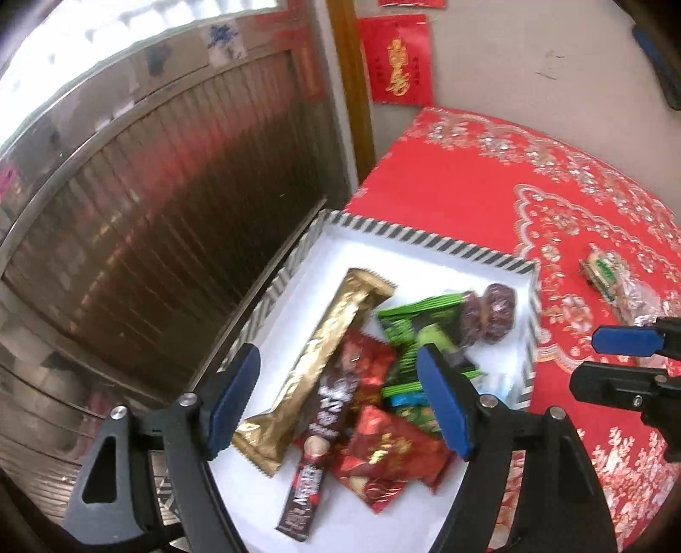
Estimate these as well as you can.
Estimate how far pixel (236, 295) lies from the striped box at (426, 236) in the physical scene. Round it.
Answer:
Taking depth into account, the striped box at (426, 236) and pixel (236, 295) are 40 cm apart.
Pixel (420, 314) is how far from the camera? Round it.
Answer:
From the viewpoint of this photo, pixel (420, 314) is 17 cm away.
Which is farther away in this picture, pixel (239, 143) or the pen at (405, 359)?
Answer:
I don't see any pen in this image.
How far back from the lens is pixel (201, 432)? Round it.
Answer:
The photo places pixel (201, 432) at a depth of 6 cm.
